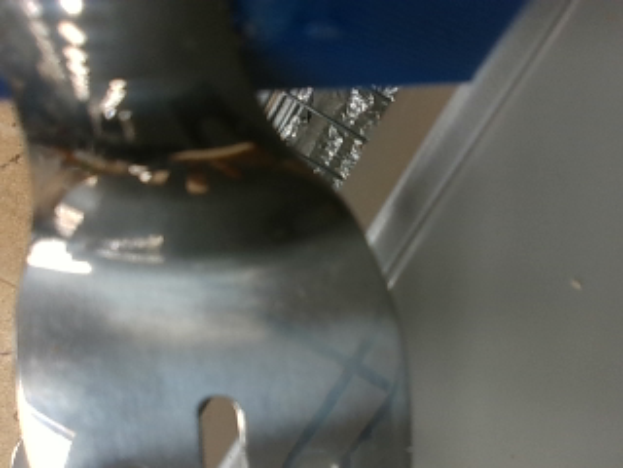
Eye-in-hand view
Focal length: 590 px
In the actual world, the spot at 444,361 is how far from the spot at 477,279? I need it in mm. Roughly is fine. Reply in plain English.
They're about 22 mm apart.

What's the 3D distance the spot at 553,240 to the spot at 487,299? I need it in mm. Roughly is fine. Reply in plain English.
20 mm or so.

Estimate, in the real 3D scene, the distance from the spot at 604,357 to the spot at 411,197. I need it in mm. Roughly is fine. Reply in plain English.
That's roughly 62 mm.

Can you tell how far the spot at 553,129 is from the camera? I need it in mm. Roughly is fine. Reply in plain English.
Maybe 127 mm.

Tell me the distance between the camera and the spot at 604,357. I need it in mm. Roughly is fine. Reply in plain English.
Maybe 143 mm.

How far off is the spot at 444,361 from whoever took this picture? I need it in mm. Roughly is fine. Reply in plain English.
Its depth is about 143 mm.

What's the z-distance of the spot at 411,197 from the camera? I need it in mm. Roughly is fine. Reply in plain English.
Depth: 131 mm.

